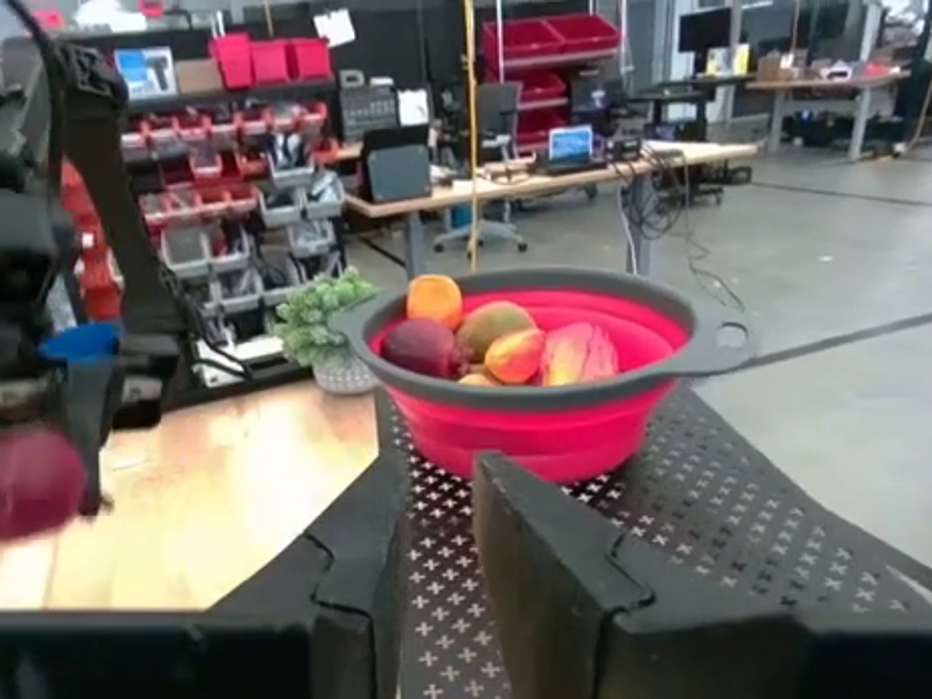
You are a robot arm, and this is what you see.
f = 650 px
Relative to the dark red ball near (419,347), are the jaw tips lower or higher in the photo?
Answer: lower
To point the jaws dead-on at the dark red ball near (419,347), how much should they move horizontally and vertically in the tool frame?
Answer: right 1.5 cm and down 6.4 cm
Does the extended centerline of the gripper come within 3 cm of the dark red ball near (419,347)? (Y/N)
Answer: N
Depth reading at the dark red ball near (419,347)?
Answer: approximately 36.7 cm
